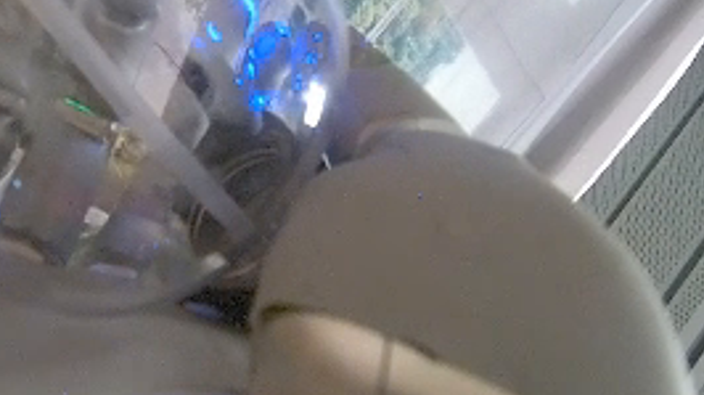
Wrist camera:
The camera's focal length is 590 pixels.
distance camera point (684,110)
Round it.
Looks like 175 centimeters.

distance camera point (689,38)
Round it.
Looks like 95 centimeters.

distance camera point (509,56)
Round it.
Looks like 81 centimeters.

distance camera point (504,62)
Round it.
Looks like 81 centimeters.

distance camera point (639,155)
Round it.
Looks like 173 centimeters.

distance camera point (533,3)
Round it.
Looks like 81 centimeters.

